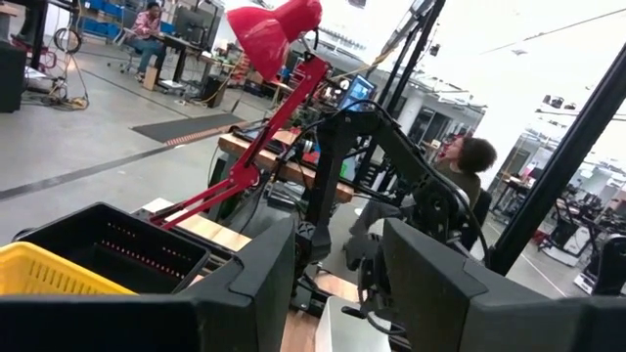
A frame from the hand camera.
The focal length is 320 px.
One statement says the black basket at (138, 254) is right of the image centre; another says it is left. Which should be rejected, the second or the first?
The first
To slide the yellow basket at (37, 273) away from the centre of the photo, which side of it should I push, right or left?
Right
